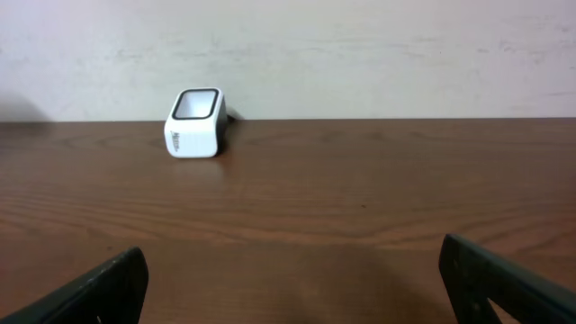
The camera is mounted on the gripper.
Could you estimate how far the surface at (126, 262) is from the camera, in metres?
Along the camera's viewing axis, the surface at (126, 262) is 0.085m out.
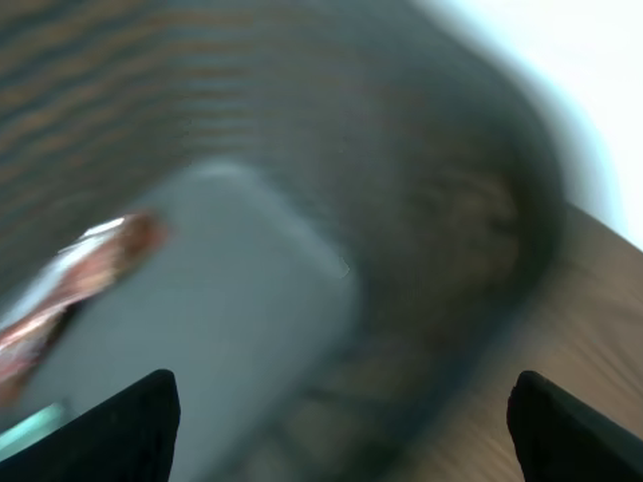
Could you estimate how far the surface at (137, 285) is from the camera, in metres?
Along the camera's viewing axis, the surface at (137, 285) is 0.388m out.
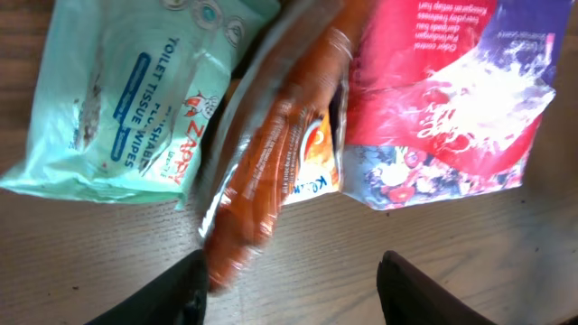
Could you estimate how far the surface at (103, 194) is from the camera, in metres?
Along the camera's viewing axis, the surface at (103, 194) is 0.132m out.
